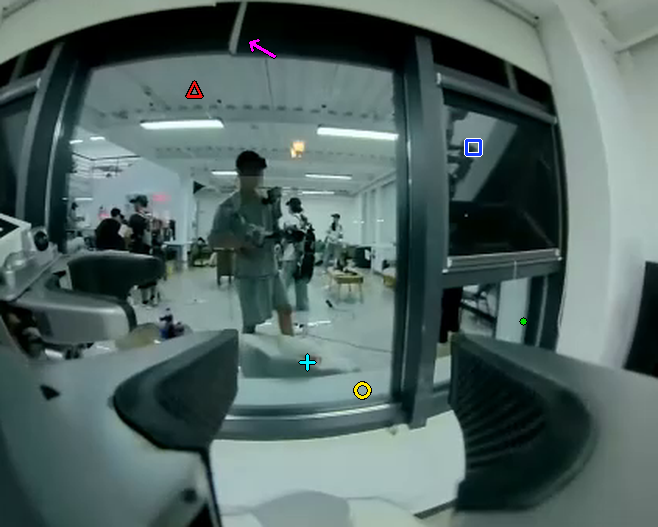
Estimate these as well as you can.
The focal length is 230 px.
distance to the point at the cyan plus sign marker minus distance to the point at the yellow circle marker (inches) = 7.8
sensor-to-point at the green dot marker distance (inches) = 45.7
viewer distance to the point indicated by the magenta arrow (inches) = 30.4
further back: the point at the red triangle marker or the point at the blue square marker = point at the red triangle marker
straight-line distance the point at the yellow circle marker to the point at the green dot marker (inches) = 40.5
